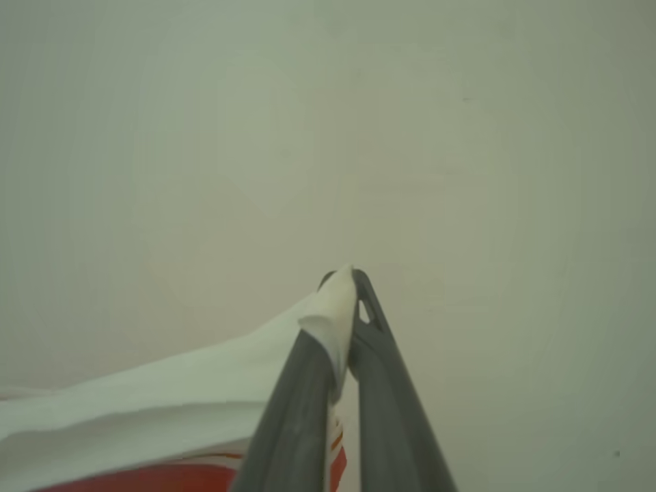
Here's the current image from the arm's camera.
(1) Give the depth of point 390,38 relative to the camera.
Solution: 37.1 cm.
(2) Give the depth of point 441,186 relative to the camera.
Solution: 33.7 cm.
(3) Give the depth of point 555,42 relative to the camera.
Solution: 33.3 cm.
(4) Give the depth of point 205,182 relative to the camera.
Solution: 36.8 cm.
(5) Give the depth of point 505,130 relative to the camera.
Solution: 34.3 cm.
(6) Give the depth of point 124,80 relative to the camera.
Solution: 38.5 cm.
